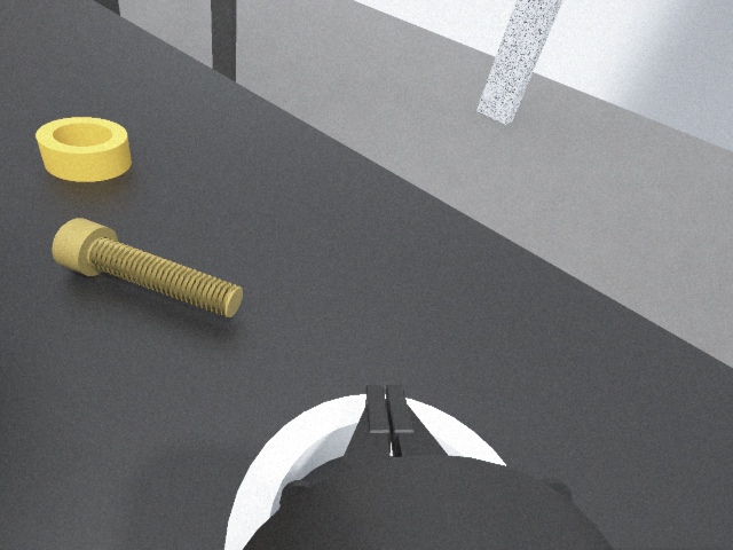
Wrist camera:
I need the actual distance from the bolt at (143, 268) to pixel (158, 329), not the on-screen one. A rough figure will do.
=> About 3 cm apart.
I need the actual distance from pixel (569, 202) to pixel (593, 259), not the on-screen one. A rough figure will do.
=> About 48 cm apart.
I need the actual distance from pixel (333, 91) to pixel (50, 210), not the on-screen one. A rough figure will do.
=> About 275 cm apart.
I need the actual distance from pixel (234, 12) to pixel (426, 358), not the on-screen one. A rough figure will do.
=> About 224 cm apart.
